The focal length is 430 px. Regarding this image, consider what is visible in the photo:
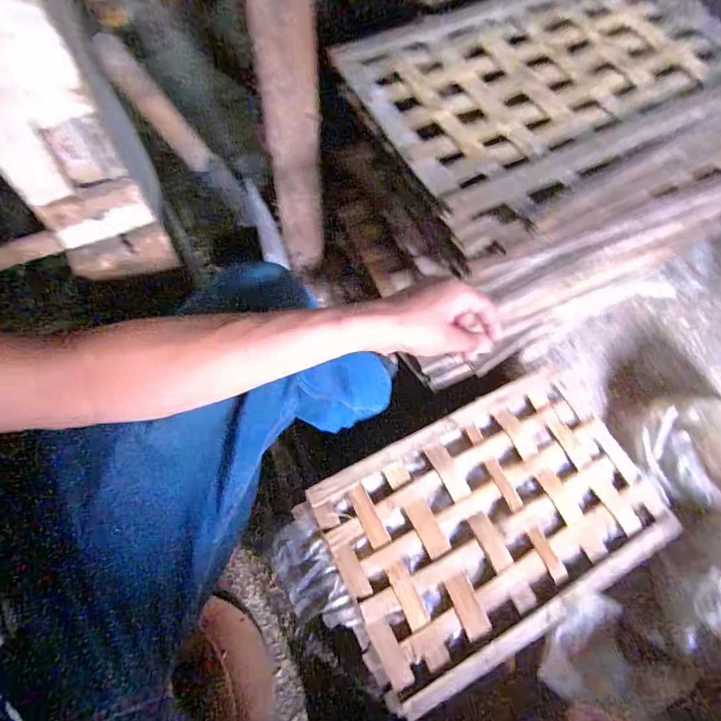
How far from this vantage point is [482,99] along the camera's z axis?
60.1 centimetres

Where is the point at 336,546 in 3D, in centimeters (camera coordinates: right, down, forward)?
(-3.8, 29.9, 67.0)

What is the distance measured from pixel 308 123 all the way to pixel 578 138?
37.8cm

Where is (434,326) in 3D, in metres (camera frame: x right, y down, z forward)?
(0.066, -0.028, 0.382)

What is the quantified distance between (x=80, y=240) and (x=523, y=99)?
1.849ft

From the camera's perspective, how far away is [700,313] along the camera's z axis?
996mm

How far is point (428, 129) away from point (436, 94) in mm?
62

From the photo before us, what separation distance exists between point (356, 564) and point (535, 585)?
11.09 inches

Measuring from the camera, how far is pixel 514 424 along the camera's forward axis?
0.777 m

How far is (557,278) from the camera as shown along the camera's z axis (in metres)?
0.698

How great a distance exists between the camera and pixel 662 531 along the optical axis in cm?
68.5

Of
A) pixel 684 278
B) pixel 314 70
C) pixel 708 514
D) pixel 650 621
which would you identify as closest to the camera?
pixel 314 70

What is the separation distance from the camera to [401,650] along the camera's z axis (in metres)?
0.603

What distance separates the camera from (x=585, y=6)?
68.6 centimetres

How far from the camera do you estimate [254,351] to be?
34.9 cm

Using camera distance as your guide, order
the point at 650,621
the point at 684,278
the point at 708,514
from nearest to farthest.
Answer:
the point at 650,621, the point at 708,514, the point at 684,278

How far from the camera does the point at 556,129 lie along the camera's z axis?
570 millimetres

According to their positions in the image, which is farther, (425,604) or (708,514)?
(708,514)

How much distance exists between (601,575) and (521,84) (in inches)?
28.91

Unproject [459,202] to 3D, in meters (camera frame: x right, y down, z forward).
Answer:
(0.119, -0.186, 0.523)

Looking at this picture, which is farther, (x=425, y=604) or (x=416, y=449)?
(x=416, y=449)

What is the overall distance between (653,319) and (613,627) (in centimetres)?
67.4

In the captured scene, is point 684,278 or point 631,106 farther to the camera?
point 684,278
